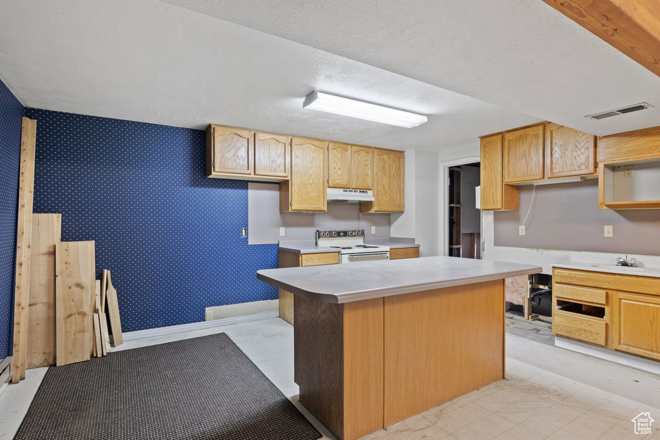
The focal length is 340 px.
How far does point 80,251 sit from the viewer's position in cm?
303

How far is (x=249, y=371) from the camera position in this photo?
2762 mm

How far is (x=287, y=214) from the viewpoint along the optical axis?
4.56 metres

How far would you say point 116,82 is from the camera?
257cm

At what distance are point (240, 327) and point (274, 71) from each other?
113 inches

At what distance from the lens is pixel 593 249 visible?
11.5 ft

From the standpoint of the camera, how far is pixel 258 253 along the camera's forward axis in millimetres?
4328

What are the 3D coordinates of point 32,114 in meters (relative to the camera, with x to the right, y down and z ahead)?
(-2.79, -0.99, 3.15)

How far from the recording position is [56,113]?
324 cm

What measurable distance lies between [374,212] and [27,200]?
3.88 m

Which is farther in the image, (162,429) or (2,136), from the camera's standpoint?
(2,136)

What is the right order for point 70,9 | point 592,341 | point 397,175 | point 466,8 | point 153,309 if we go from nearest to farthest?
point 466,8
point 70,9
point 592,341
point 153,309
point 397,175

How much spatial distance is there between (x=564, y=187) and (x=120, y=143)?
16.0 ft

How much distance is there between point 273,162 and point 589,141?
329cm

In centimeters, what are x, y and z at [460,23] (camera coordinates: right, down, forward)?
(55, -84, 143)

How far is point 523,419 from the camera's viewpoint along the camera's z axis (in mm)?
2031

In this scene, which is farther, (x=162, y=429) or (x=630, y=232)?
(x=630, y=232)

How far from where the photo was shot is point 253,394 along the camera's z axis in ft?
7.80

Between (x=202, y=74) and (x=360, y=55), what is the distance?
1.34 meters

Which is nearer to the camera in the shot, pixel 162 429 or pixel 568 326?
pixel 162 429

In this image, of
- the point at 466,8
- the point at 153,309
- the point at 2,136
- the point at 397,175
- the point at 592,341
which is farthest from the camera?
the point at 397,175

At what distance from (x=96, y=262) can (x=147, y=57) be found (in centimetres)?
225

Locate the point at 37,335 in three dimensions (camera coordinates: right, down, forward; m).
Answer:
(-2.49, 0.98, 2.86)
